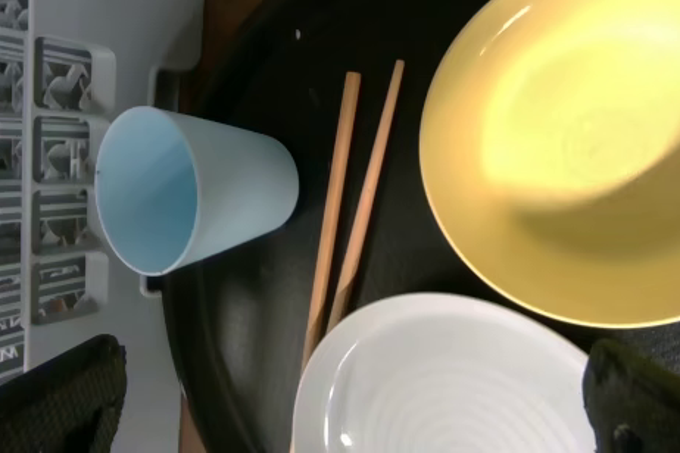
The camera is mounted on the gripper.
Q: in the gripper's own frame, how should the end effector translate to align with the yellow bowl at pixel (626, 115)? -> Right by 10.7 centimeters and up by 1.9 centimeters
Q: in the gripper's own frame, how should the end effector translate to align with the pale plate at pixel (439, 377)? -> Right by 4.2 centimeters and down by 11.2 centimeters
Q: in the gripper's own frame, how should the end effector translate to align with the black tray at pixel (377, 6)? -> Right by 1.2 centimeters and up by 5.4 centimeters
